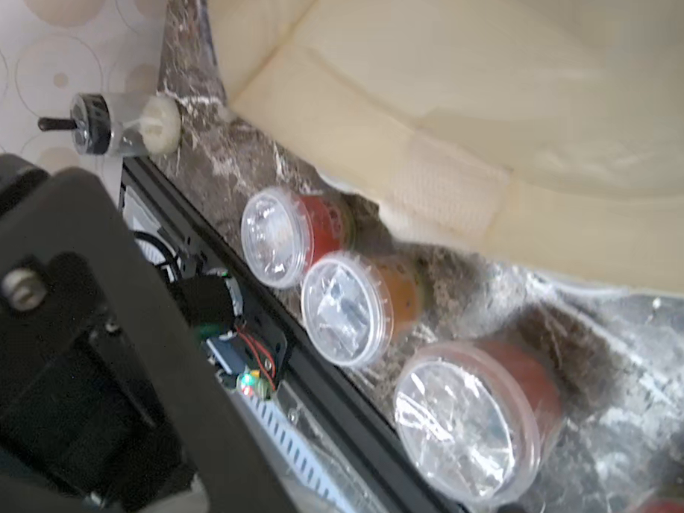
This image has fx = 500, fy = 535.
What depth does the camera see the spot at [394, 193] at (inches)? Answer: 7.6
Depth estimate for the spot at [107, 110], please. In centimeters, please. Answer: 49.9
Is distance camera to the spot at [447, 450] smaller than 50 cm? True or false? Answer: true
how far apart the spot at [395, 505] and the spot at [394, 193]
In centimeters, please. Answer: 28.7
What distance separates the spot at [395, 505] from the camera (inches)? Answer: 15.6
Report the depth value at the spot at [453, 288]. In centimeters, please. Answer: 33.9
